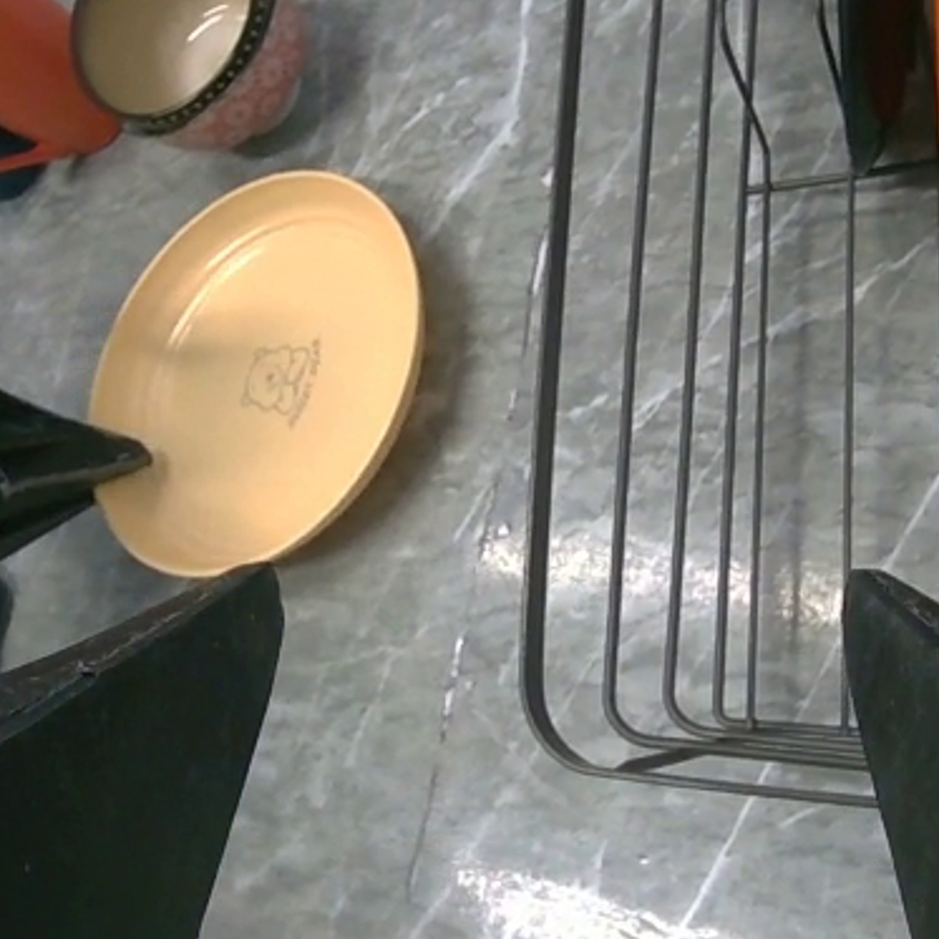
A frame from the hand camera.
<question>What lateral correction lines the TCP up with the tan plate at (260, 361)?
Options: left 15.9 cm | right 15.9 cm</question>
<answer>left 15.9 cm</answer>
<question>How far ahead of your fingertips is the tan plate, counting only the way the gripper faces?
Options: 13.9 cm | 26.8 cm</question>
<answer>26.8 cm</answer>
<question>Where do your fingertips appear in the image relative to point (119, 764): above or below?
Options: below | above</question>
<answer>above</answer>
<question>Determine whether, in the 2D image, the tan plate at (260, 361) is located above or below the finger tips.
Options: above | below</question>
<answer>above</answer>
